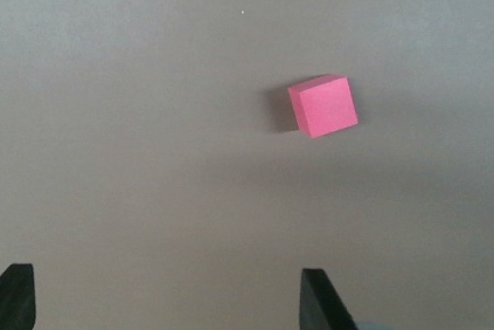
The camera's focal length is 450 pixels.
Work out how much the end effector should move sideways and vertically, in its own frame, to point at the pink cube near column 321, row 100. The gripper should go 0.159 meters to the right and 0.055 meters up.
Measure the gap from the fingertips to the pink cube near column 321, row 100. It's 0.416 meters.
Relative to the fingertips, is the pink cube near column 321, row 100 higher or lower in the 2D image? The pink cube near column 321, row 100 is higher in the 2D image.
